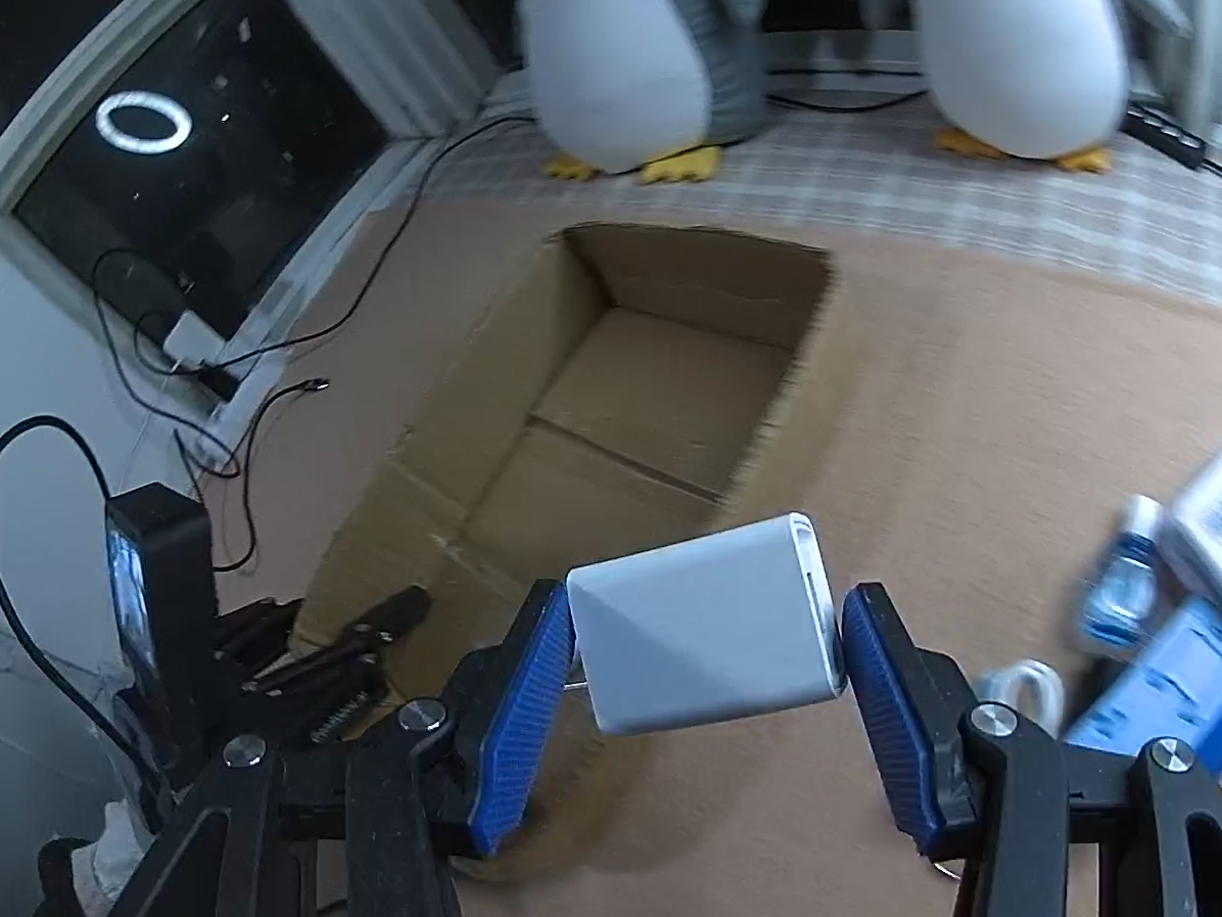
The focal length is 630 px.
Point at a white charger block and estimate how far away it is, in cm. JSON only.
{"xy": [722, 625], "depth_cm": 10.9}
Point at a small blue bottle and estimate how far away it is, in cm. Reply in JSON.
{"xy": [1114, 615], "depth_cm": 18.0}
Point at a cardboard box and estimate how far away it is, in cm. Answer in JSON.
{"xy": [654, 384], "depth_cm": 31.2}
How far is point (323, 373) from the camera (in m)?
0.466
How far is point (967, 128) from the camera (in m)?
0.310
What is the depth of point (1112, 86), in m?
0.246
